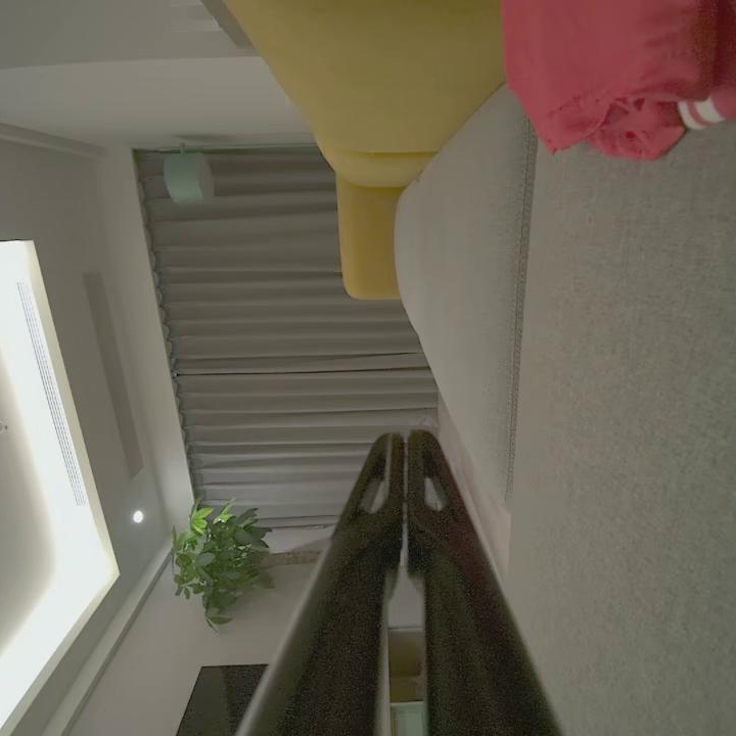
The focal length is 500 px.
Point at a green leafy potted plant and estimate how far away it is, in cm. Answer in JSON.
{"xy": [220, 548], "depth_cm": 340.2}
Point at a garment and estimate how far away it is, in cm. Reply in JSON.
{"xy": [610, 59], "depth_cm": 15.9}
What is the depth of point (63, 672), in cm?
285.2
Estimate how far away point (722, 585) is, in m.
0.164
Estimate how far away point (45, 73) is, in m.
1.580
